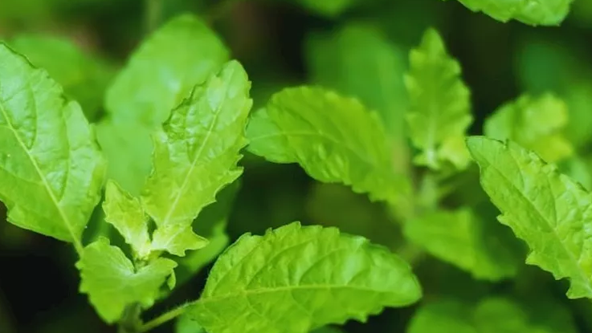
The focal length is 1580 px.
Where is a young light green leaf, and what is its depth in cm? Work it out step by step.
Pixel: (300, 284)
Endpoints: (193, 305), (409, 270)
Apparent span = sqrt((409 - 193)**2 + (305 - 270)**2) = 219 px
Physical span ~ 3.4 cm
Depth = focal length * physical span / apparent span = 1580 * 3.4 / 219 = 24.5 cm
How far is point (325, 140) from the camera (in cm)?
26.3
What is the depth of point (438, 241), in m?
0.276
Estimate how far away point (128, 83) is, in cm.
28.0
